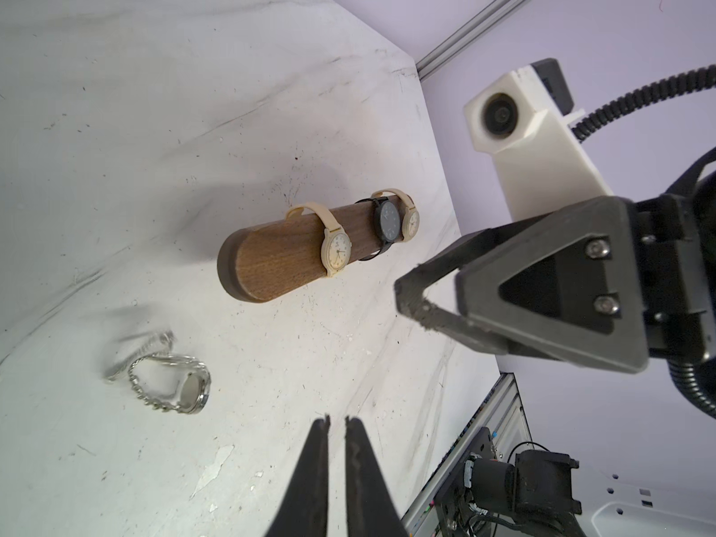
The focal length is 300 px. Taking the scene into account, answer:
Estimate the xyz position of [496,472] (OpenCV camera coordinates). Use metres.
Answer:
(0.199, 0.275, 0.448)

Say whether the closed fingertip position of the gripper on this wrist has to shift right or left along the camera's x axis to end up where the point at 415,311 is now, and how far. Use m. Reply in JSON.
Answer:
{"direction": "right", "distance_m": 0.031}

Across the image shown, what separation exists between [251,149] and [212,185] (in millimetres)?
66

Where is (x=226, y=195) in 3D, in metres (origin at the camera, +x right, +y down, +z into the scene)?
(-0.127, -0.065, 0.282)

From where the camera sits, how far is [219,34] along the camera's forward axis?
31.5 centimetres

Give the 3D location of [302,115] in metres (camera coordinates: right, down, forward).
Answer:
(-0.074, -0.187, 0.386)

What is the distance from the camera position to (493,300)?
0.369ft

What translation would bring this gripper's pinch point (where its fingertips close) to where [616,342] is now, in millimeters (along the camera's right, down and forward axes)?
(104, -23, 26)

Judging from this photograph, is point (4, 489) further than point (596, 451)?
No

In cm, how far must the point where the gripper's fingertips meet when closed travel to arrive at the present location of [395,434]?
33.2

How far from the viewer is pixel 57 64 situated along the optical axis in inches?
8.03

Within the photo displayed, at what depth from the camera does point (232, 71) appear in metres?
0.32

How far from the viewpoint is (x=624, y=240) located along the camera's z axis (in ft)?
0.41

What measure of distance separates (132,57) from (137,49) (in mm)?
10

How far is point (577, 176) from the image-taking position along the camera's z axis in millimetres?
159

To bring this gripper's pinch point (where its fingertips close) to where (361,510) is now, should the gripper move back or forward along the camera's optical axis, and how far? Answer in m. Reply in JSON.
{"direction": "back", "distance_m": 0.032}

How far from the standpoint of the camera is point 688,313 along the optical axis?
0.413 ft

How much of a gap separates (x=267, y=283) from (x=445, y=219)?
0.52 m

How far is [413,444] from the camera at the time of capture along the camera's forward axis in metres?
0.41

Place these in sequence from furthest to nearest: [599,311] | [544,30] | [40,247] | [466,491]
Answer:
1. [544,30]
2. [466,491]
3. [40,247]
4. [599,311]

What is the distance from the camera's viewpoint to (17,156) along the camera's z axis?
0.587 ft

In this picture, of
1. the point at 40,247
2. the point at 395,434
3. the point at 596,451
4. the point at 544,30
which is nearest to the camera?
the point at 40,247

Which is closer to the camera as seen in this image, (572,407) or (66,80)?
(66,80)

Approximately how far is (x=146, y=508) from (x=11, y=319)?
138 mm

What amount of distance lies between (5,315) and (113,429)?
0.09 metres

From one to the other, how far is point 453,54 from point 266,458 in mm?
842

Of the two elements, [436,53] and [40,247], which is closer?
[40,247]
